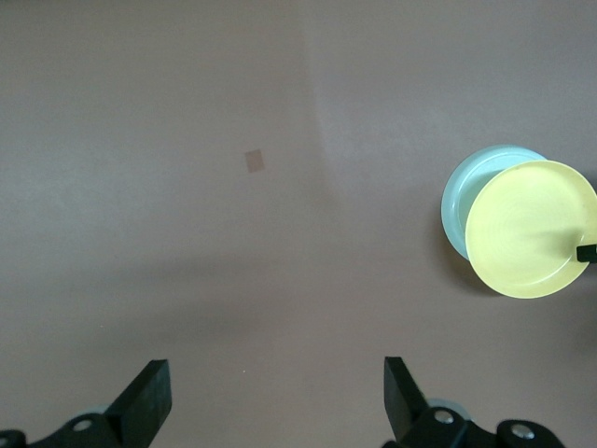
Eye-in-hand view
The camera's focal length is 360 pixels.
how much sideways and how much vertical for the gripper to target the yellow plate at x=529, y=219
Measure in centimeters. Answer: right by 30.5cm and up by 4.6cm
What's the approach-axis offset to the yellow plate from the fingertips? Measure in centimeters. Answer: 30.6cm
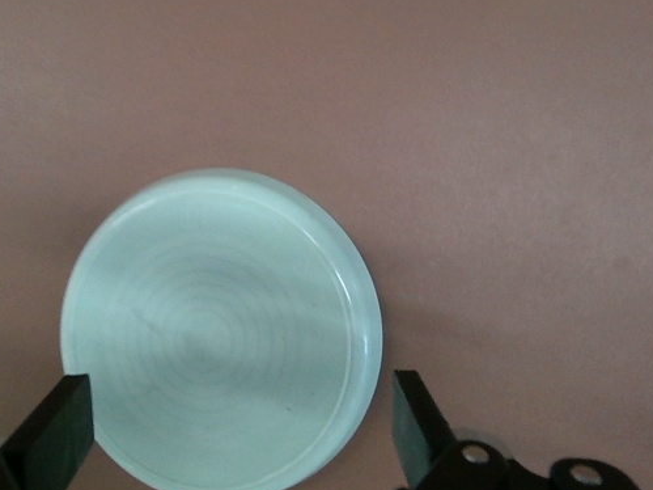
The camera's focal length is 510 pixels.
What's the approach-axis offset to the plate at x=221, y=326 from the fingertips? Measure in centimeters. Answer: 9.8cm
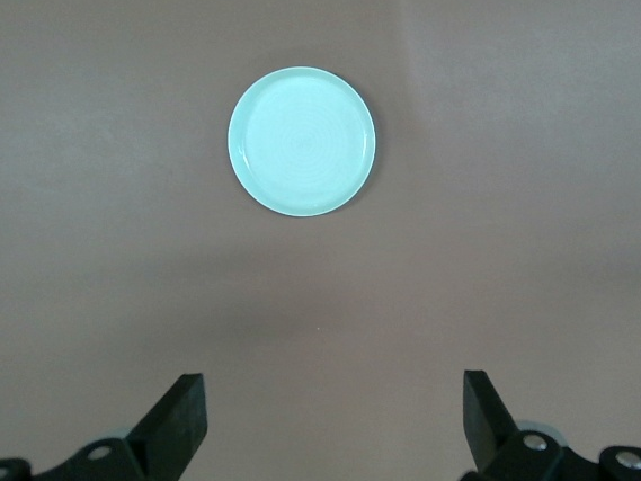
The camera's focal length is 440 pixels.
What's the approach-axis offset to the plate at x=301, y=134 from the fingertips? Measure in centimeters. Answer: 40.3cm
